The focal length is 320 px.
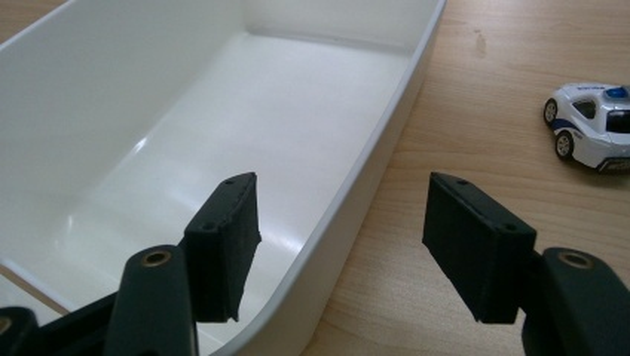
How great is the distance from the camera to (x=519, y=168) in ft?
0.630

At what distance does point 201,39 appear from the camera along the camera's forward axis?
277mm

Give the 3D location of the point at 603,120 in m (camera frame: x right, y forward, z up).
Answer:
(0.151, 0.166, 0.030)

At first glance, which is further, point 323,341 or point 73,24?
point 73,24

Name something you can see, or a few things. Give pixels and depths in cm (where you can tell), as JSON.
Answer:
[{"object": "empty white plastic bin", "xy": [387, 149]}, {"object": "light wooden table", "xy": [459, 89], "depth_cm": 23.5}]

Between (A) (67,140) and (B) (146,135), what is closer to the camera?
(A) (67,140)

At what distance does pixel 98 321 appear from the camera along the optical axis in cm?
6.2

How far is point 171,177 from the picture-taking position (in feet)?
0.733

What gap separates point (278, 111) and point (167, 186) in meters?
0.096

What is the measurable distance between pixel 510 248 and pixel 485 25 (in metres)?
0.273

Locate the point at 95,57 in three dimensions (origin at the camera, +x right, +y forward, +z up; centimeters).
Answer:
(-14.3, 21.0, 8.0)

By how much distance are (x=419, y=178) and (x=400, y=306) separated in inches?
3.05

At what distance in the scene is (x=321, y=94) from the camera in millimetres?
252

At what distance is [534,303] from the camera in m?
0.068

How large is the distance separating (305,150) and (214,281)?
0.514 ft

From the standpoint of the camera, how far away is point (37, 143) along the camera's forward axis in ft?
0.637

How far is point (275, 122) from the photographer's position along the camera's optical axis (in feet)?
0.792

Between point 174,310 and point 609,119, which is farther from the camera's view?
point 609,119
